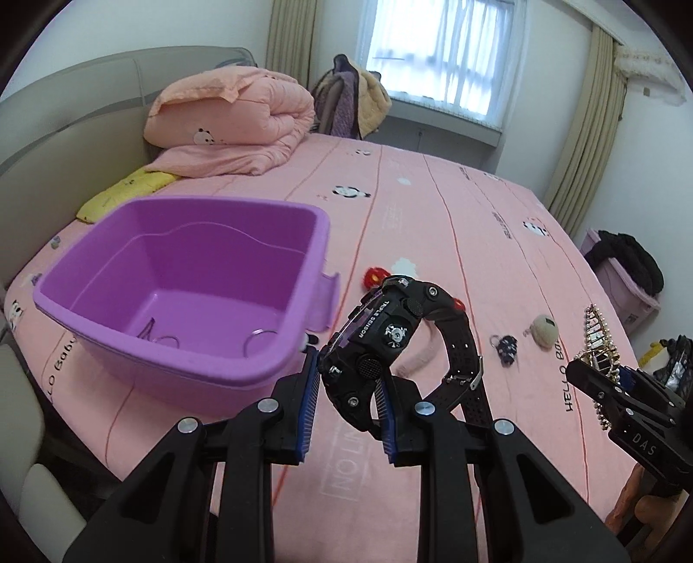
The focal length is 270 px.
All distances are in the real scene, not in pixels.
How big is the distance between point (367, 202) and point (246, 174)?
0.475m

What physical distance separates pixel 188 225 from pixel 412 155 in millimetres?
1349

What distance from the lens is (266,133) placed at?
2.759 ft

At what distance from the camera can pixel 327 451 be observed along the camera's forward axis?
276mm

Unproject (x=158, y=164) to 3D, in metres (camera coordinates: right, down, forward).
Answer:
(-0.750, -0.498, 0.771)

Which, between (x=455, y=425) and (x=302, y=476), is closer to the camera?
(x=455, y=425)

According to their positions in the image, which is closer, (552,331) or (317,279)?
(317,279)

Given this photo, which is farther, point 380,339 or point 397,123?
point 397,123

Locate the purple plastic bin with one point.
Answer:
(108, 342)

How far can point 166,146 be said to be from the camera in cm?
80.4

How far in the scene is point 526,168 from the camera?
187.7cm

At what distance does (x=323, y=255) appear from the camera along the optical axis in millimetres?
258

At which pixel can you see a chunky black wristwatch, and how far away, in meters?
(381,338), 0.090 meters

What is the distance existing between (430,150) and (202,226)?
113.13 inches

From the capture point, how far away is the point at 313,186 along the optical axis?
2.740 ft

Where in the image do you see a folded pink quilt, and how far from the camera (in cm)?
(230,126), 76.2 cm

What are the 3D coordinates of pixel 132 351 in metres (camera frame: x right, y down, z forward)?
(-0.153, 0.044, 0.140)

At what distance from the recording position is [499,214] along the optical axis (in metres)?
0.906

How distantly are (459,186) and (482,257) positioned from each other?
584 mm

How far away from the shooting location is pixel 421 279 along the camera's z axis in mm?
541
